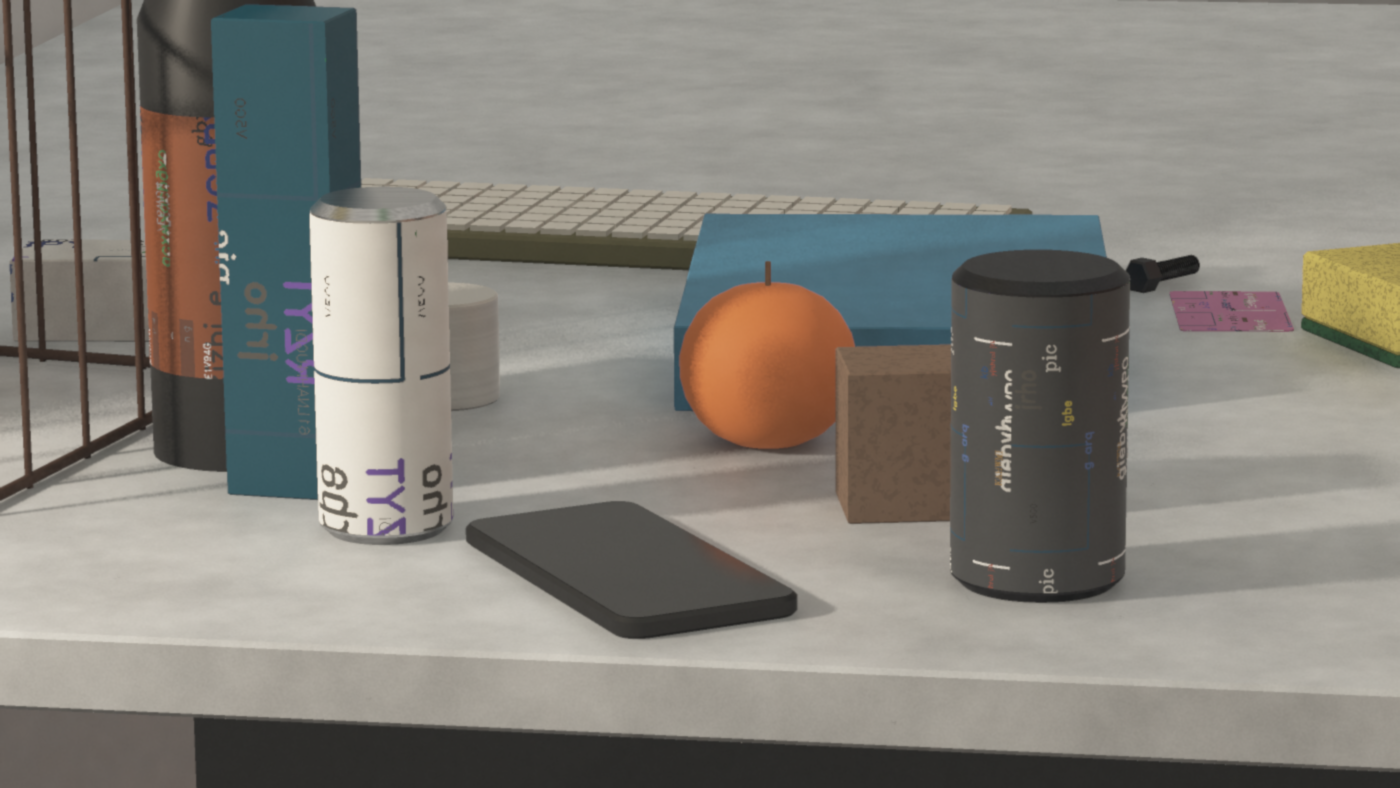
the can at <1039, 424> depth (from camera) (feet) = 5.1
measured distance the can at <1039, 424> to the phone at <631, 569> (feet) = 0.5
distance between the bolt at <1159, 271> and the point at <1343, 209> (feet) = 0.8
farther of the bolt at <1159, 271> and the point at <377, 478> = bolt at <1159, 271>
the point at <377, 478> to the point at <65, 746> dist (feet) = 4.6
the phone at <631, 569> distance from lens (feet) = 5.2
